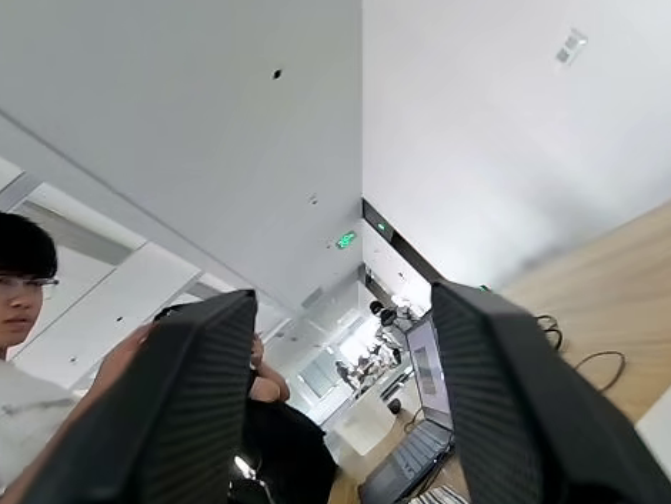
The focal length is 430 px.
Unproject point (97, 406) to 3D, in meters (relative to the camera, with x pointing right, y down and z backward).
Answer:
(-0.034, 0.022, -0.059)

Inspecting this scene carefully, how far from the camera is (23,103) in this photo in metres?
1.176

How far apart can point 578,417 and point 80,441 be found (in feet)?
0.218

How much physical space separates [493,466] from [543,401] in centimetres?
1.7

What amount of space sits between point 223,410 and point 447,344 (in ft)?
0.156

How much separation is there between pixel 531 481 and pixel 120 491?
0.053 metres

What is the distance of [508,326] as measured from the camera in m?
0.073

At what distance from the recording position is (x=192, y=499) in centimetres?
6.6

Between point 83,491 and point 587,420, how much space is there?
6.4cm

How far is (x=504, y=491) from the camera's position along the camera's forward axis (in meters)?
0.066

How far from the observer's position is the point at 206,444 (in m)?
0.071

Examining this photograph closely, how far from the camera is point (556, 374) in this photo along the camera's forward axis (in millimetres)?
65

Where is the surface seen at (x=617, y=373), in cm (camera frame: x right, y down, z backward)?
(37.5, 16.3, -58.8)

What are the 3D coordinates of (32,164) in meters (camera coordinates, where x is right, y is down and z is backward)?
(-0.931, -0.266, -1.306)

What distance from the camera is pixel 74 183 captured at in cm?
145.6

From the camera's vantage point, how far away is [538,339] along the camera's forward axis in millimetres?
71

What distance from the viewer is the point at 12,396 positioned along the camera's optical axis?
0.784 metres

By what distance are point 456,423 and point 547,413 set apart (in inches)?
1.26
